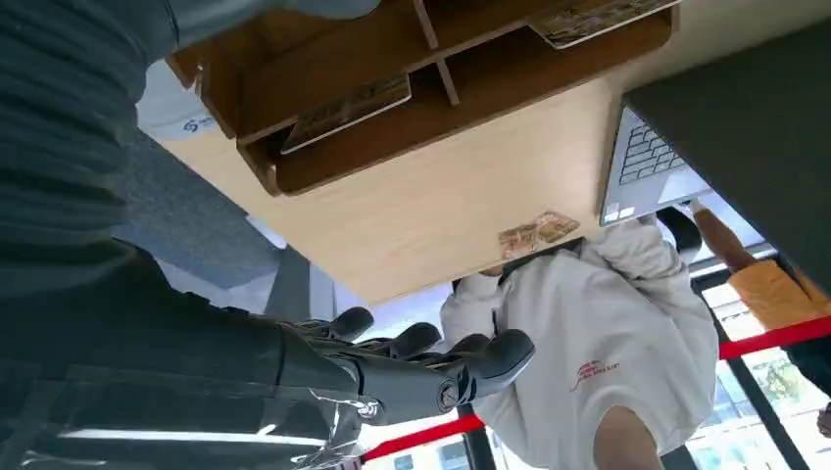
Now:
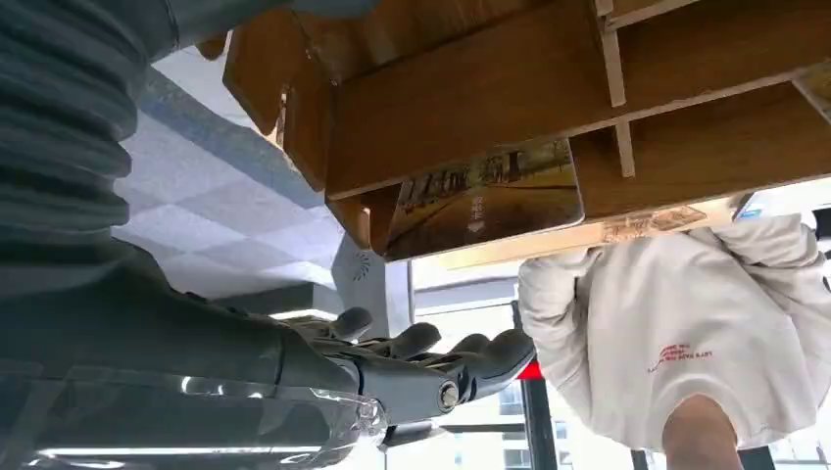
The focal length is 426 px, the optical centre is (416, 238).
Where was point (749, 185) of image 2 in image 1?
[528, 100]
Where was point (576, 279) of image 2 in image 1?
[494, 312]
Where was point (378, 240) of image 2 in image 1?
[282, 182]
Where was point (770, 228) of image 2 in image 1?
[641, 245]
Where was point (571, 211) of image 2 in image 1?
[402, 99]
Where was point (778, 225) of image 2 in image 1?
[646, 242]
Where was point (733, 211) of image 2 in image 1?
[599, 220]
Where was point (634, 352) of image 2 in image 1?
[555, 375]
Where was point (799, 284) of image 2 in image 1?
[673, 291]
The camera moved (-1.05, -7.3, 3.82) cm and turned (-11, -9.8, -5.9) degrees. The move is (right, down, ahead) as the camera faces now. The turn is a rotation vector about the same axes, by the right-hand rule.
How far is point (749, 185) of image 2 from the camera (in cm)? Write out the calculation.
In image 1: (528, 100)
Lens distortion: small
With the camera's turn undone = (528, 100) rotated by (11, 9.8, 5.9) degrees = (646, 7)
Parallax in y = 7 − 185 = -178 px
Pixels from centre = 7 − 238 = -231 px
Depth = (focal length × move down − pixels from centre × move ahead) / parallax = (426 × (-7.3) − (-231) × 3.82) / (-178) = (-3109.8 − (-882.42)) / (-178) = -2227.38 / (-178) = 12.5 cm
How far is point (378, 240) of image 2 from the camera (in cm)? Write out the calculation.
In image 1: (282, 182)
Lens distortion: small
With the camera's turn undone = (282, 182) rotated by (11, 9.8, 5.9) degrees = (365, 89)
Parallax in y = 89 − 240 = -151 px
Pixels from centre = 89 − 238 = -149 px
Depth = (focal length × move down − pixels from centre × move ahead) / parallax = (426 × (-7.3) − (-149) × 3.82) / (-151) = (-3109.8 − (-569.18)) / (-151) = -2540.62 / (-151) = 16.8 cm
